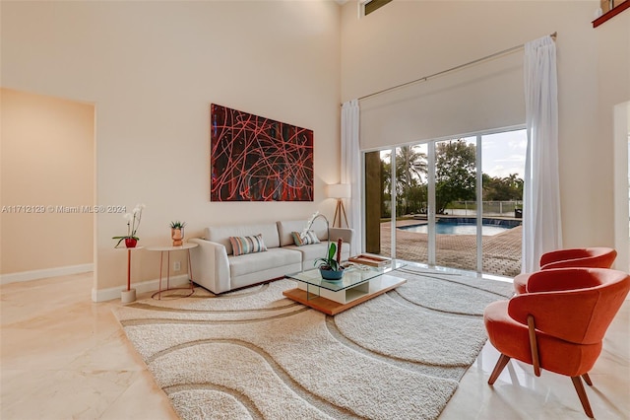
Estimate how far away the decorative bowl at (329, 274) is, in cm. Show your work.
Edges: (319, 271), (343, 272)
True size ≈ 26.9 cm
Apparent size = sqrt((343 - 319)^2 + (272 - 271)^2) = 24 px
Focal length ≈ 280 px
Distance from the camera = focal length * true size / apparent size = 280 * 26.9 / 24 = 313.8 cm
